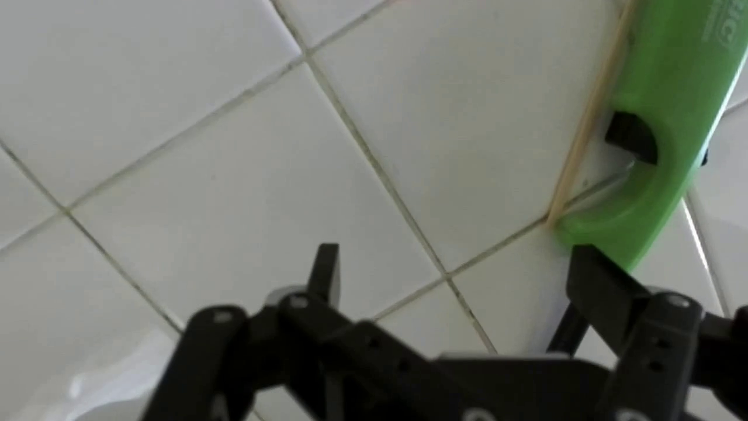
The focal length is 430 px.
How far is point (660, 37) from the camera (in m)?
0.156
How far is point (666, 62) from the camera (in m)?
0.157
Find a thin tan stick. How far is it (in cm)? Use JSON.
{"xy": [588, 120], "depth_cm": 17.9}
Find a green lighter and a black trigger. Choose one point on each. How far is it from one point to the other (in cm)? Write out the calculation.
Green lighter: pixel (672, 76), depth ≈ 15.6 cm
Black trigger: pixel (632, 138), depth ≈ 17.1 cm
Offset in the image plane ≈ 2.1 cm
Depth offset = 17.1 - 15.6 = 1.5 cm
Straight-line distance = sqrt(offset in the image plane^2 + depth offset^2) = sqrt(2.1^2 + 1.5^2) = 2.6 cm
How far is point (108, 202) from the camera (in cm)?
16.8
